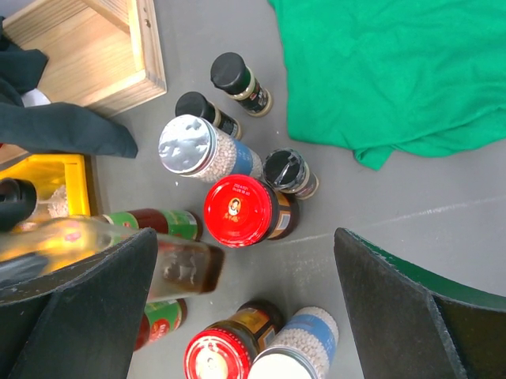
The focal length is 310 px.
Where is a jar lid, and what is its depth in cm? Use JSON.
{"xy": [238, 207], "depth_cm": 27.9}
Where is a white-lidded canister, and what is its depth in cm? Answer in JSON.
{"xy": [301, 353], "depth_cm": 24.9}
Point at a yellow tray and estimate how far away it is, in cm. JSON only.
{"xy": [50, 171], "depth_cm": 51.2}
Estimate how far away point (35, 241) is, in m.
0.17
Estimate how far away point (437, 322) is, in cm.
6.4
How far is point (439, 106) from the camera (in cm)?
33.4
